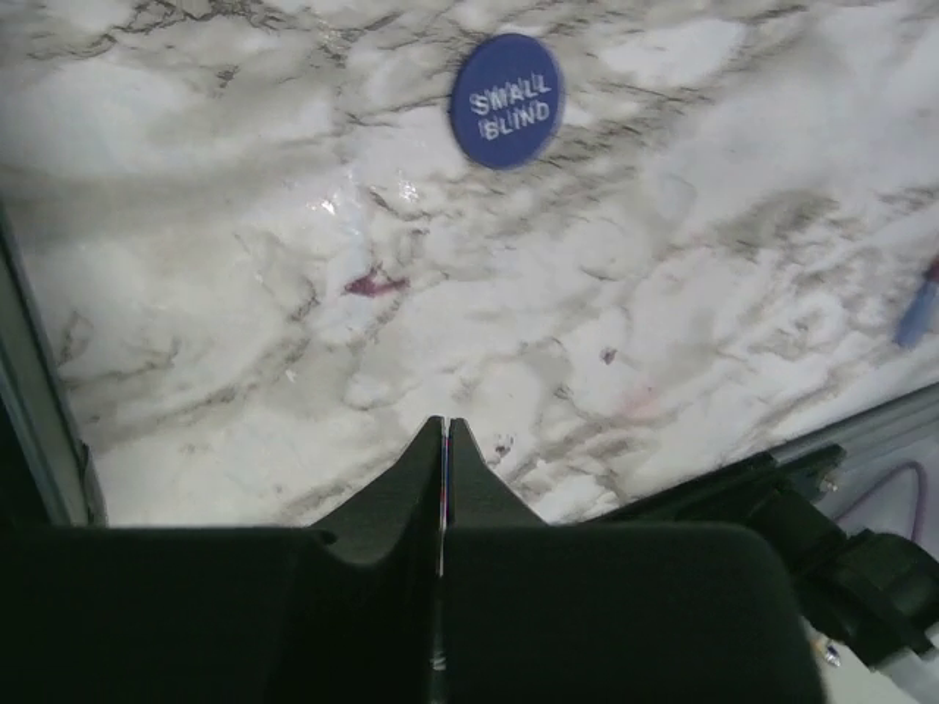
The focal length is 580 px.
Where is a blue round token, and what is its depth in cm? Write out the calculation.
Location: (506, 99)
Edges: (506, 34), (506, 167)
Size in the image = 167 - 34 = 133 px
Physical size ≈ 4.7 cm
Distance = focal length · physical size / size in the image = 580 · 4.7 / 133 = 20.5 cm
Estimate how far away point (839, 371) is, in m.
0.46
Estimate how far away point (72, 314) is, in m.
0.19
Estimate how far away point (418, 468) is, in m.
0.11
